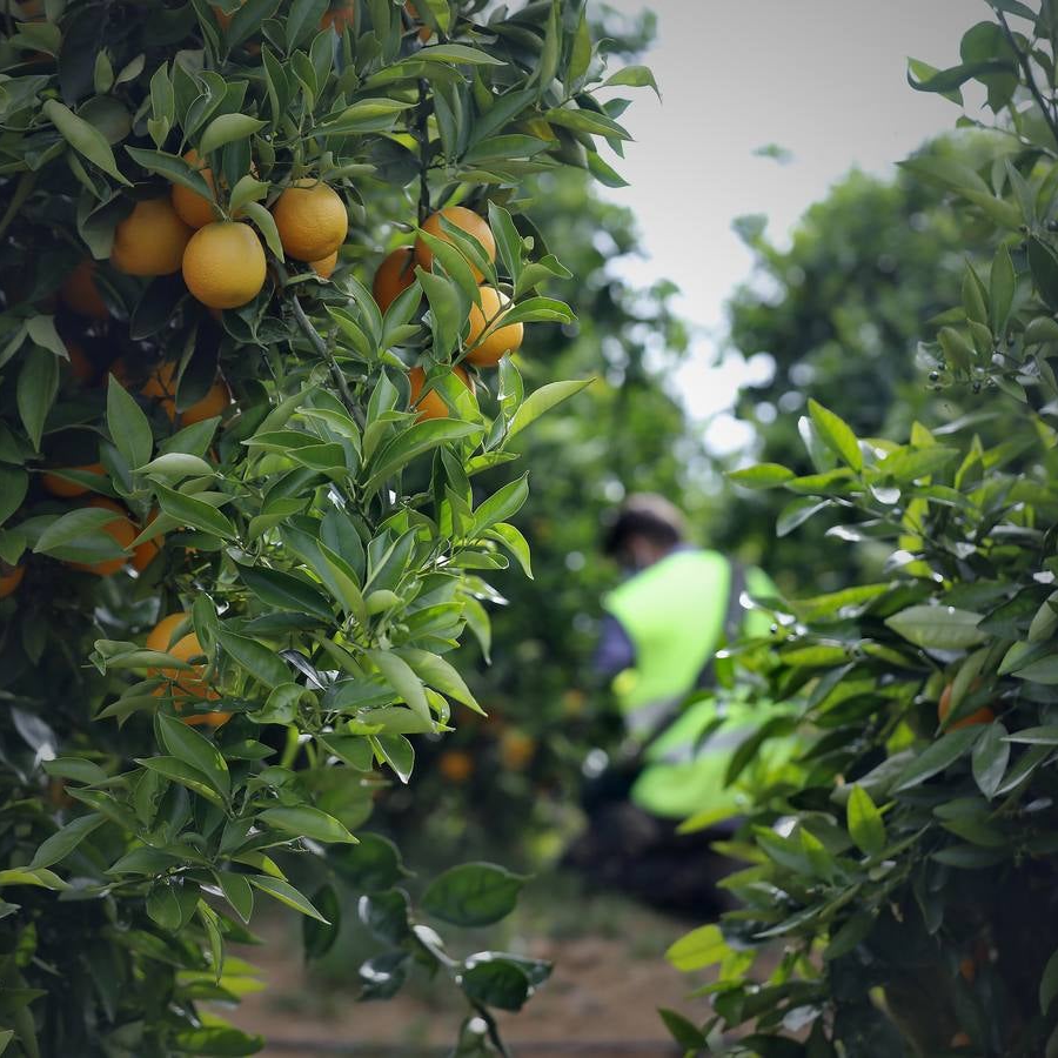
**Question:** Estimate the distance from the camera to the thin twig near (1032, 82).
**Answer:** As far as I can tell, the thin twig near (1032, 82) is 1.77 meters from the camera.

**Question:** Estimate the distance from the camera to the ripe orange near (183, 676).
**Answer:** As far as I can tell, the ripe orange near (183, 676) is 1.44 meters from the camera.

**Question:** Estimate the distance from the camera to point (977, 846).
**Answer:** As far as I can tell, point (977, 846) is 1.69 meters from the camera.

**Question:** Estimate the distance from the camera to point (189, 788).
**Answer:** As far as I can tell, point (189, 788) is 1.41 meters from the camera.

